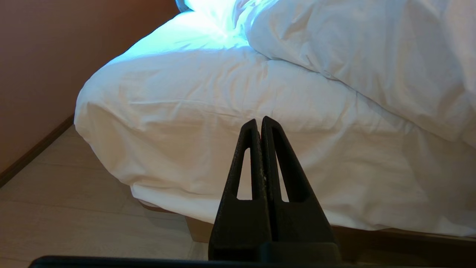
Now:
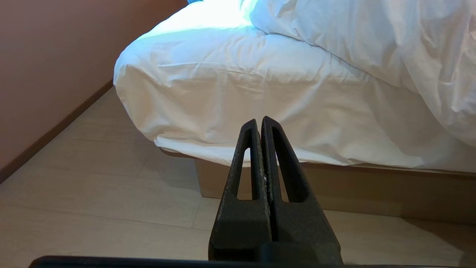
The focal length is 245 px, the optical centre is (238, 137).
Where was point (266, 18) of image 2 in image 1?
[268, 39]
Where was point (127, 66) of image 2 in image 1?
[88, 104]
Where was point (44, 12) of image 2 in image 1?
[16, 23]
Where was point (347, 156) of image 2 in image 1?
[374, 221]
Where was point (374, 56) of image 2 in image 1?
[424, 102]
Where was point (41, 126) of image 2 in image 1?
[13, 151]
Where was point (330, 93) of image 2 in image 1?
[355, 144]
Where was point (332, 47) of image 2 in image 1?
[359, 85]
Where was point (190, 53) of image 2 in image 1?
[170, 87]
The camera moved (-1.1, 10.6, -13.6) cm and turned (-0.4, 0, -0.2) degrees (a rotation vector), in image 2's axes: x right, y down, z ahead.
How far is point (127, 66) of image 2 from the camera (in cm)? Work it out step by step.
In image 1: (88, 104)
Lens distortion: small
With the camera's turn undone = (88, 104) rotated by (0.4, 0, 0.2) degrees = (88, 102)
Parallax in x = 88 - 127 = -39 px
Pixels from centre = 88 - 238 = -150 px
Depth = (focal length · move right - pixels from centre · move ahead) / parallax = (245 · (-1.1) - (-150) · (-13.6)) / (-39) = (-269.5 - 2040) / (-39) = -2309.5 / (-39) = 59.2 cm
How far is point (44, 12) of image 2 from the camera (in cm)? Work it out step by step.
In image 1: (16, 23)
Lens distortion: small
With the camera's turn undone = (16, 23) rotated by (0.4, 0, 0.2) degrees = (16, 20)
Parallax in x = 16 - 44 = -28 px
Pixels from centre = 16 - 238 = -222 px
Depth = (focal length · move right - pixels from centre · move ahead) / parallax = (245 · (-1.1) - (-222) · (-13.6)) / (-28) = (-269.5 - 3019.2) / (-28) = -3288.7 / (-28) = 117.5 cm
